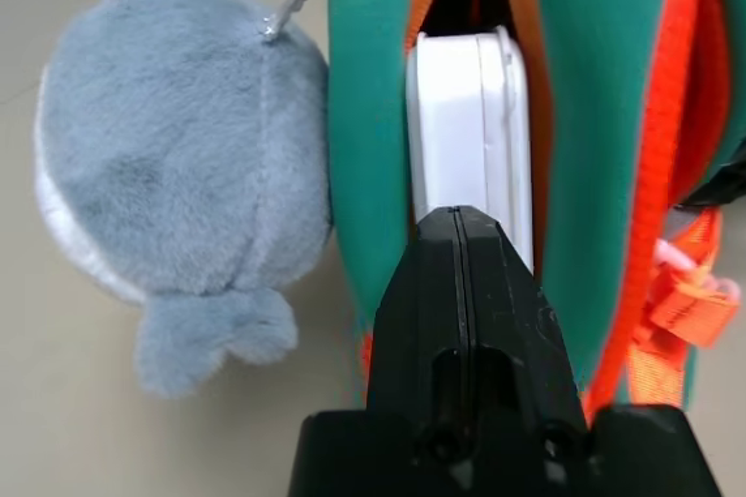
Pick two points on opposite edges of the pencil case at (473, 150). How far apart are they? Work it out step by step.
Real size ≈ 2.9 cm
Edges: (410, 153), (528, 148)
Size in pixels = √((528 - 410)² + (153 - 148)²) = 118 px
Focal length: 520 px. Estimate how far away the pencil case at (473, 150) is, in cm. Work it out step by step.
Depth = focal length · real size / size in pixels = 520 · 2.9 / 118 = 12.8 cm
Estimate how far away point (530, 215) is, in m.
0.130
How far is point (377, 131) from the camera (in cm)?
12.8
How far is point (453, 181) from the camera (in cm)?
12.3
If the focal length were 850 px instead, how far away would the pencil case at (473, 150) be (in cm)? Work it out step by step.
Depth = focal length · real size / size in pixels = 850 · 2.9 / 118 = 20.9 cm
